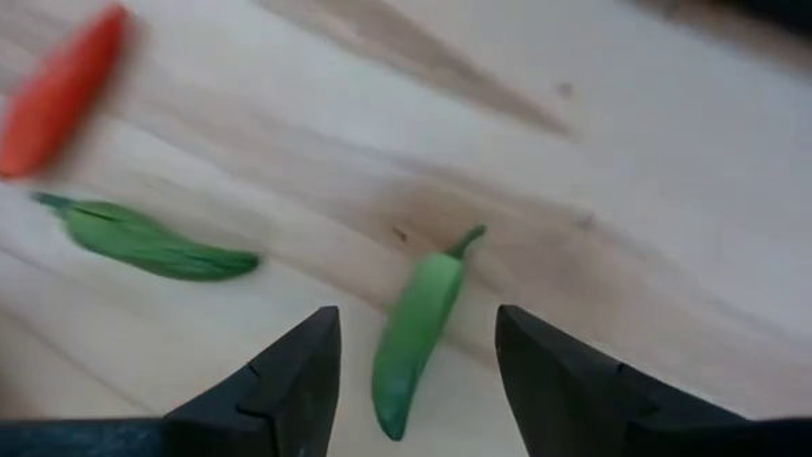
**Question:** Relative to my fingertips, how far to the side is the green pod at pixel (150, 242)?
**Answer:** left: 75 mm

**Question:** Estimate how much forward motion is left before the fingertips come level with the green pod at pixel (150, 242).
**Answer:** about 24 mm

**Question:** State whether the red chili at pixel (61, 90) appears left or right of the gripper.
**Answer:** left

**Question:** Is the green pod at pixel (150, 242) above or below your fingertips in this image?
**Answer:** above

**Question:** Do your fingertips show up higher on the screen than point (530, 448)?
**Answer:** yes

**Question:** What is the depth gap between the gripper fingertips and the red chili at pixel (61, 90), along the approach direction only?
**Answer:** about 35 mm

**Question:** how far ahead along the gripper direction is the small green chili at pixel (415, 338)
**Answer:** about 15 mm

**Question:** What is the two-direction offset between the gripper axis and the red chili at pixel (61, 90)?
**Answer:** left: 99 mm and up: 54 mm

